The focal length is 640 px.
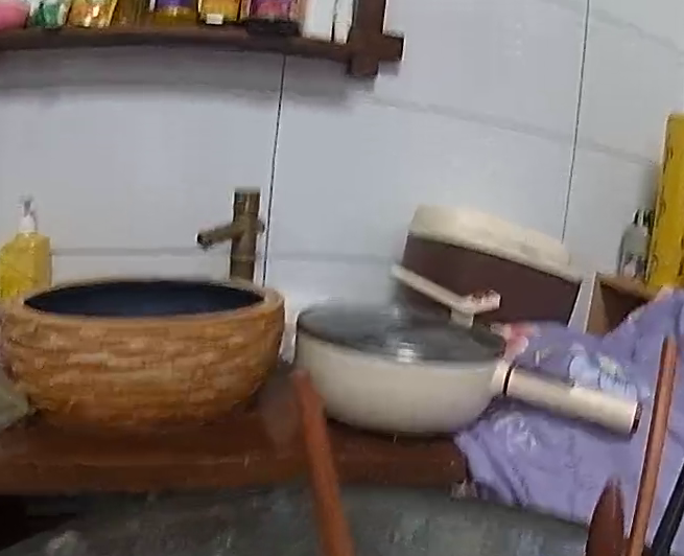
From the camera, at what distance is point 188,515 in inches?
22.05

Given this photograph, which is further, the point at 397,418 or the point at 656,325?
the point at 656,325

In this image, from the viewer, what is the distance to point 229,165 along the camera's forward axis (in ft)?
3.62

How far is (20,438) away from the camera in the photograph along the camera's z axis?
687 mm

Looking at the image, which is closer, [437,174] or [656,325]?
[656,325]

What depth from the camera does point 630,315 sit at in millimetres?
1229

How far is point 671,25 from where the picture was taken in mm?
1274

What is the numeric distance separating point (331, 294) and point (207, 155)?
0.34 meters

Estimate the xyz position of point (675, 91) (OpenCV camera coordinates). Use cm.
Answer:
(74.1, -47.5, 129.9)

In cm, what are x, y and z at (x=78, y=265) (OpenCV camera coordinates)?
(-45.4, -4.0, 105.7)

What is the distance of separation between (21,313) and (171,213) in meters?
0.42

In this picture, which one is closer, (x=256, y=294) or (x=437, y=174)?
(x=256, y=294)

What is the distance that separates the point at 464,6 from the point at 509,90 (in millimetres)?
189

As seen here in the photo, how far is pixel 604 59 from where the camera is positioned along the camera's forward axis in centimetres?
124.6

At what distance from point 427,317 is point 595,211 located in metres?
0.60

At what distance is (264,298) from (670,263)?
78.6cm

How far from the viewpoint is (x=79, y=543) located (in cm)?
48.7

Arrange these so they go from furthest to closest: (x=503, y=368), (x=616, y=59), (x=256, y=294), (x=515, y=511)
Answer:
(x=616, y=59) > (x=256, y=294) > (x=503, y=368) > (x=515, y=511)

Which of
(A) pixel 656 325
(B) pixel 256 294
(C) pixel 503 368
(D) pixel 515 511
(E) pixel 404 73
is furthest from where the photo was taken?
(E) pixel 404 73

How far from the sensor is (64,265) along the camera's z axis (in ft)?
3.44

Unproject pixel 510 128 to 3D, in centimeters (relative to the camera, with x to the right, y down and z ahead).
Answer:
(32.2, -30.8, 122.0)

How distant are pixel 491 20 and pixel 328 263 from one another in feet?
1.92

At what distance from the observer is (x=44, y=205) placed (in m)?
1.03
